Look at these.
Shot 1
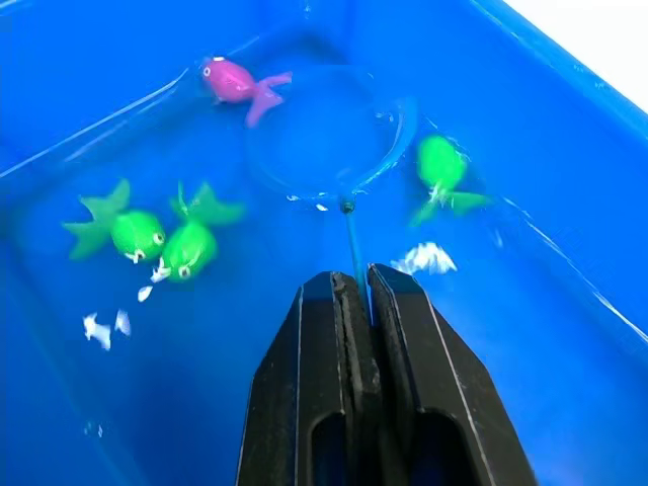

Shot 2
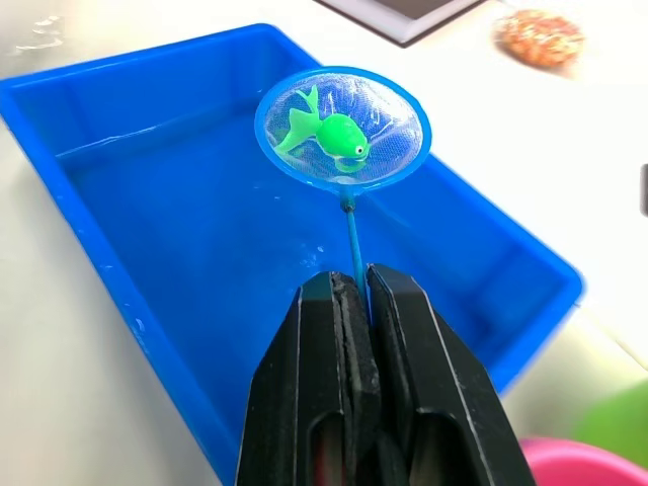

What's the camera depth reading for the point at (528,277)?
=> Approx. 21.5 cm
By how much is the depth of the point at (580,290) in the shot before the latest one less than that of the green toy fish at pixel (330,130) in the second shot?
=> 2.5 cm
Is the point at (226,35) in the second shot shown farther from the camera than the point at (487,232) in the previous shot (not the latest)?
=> Yes
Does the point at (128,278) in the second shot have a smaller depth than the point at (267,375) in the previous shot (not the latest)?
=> No
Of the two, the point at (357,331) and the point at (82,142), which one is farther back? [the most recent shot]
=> The point at (82,142)
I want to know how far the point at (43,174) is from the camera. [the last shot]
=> Approx. 19.4 cm
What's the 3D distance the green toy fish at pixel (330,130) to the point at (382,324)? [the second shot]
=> Approx. 11.1 cm
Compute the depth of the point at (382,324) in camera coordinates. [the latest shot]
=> Approx. 7.2 cm
